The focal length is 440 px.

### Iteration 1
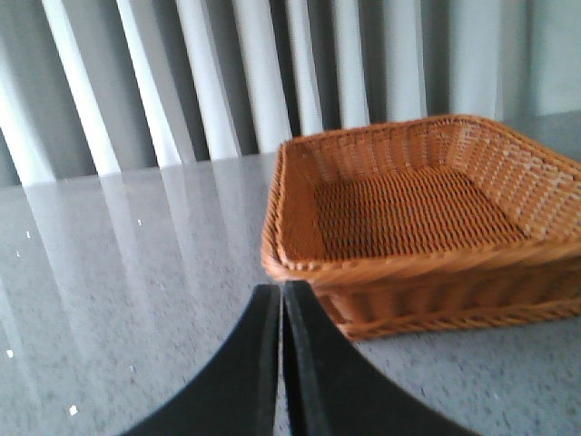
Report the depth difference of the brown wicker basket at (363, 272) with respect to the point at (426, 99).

-487 millimetres


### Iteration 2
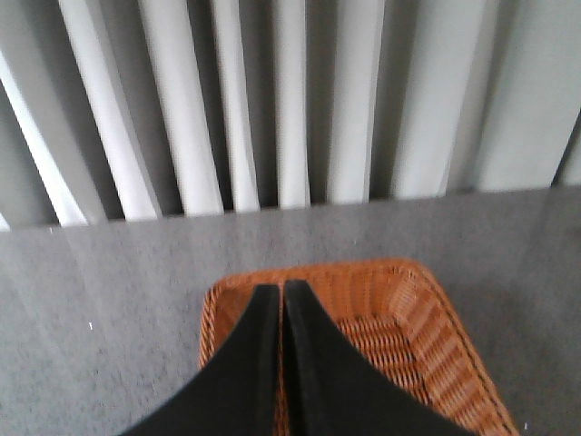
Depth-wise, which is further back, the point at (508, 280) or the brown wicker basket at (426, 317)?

The point at (508, 280)

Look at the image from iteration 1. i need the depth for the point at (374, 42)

731 millimetres

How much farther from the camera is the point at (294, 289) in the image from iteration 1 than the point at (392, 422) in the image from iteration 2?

43 millimetres

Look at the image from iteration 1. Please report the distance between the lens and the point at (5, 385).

318 millimetres

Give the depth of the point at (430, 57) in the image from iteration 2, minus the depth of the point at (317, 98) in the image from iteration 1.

-168 millimetres

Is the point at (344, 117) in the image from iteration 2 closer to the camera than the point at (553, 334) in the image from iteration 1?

Nope

